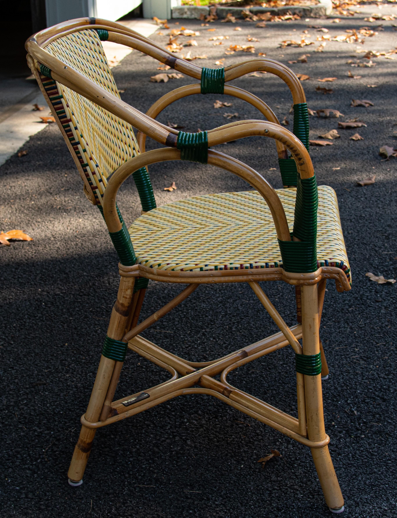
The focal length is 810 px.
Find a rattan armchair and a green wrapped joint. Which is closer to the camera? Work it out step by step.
Rattan armchair: at (196, 247), depth ≈ 149.3 cm
Green wrapped joint: at (302, 230), depth ≈ 133.2 cm
Compare the depths: 133.2 < 149.3
Closer: green wrapped joint
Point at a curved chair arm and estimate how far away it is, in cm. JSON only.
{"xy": [212, 160], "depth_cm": 127.3}
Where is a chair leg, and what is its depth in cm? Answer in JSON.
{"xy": [318, 402], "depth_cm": 141.4}
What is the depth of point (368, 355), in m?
1.848
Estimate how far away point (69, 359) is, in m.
1.840
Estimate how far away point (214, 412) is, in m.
1.694
